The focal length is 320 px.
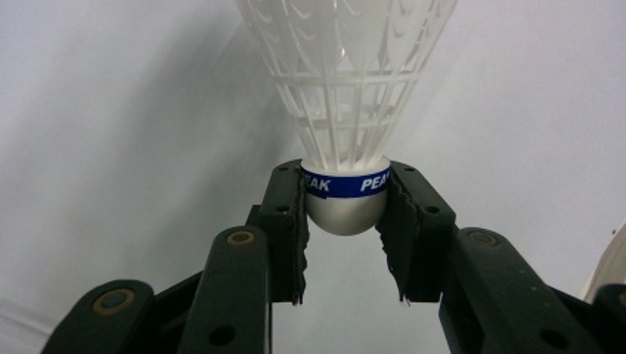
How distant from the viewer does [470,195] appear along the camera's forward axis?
0.16m

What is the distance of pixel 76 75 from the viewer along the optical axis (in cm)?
13.2

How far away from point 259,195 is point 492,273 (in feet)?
0.35

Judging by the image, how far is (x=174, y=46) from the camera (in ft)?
0.45

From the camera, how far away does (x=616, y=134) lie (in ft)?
0.56

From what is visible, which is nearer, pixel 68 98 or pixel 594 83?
pixel 68 98

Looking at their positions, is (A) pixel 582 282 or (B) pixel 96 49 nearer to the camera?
(B) pixel 96 49

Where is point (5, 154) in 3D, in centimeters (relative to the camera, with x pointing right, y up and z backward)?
(-12.7, 1.0, -13.1)

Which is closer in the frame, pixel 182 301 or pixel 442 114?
pixel 182 301

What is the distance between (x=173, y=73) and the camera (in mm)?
138

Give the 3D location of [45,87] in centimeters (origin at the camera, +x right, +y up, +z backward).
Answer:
(-11.1, 3.7, -13.1)

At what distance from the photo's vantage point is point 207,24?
13.8cm

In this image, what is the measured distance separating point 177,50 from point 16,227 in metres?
0.10

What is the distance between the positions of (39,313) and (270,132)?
128mm

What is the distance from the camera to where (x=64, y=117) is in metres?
0.13

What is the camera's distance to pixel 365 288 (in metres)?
0.16

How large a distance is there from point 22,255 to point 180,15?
0.402 feet

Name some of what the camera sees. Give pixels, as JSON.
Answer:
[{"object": "shuttlecock", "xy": [347, 111]}]
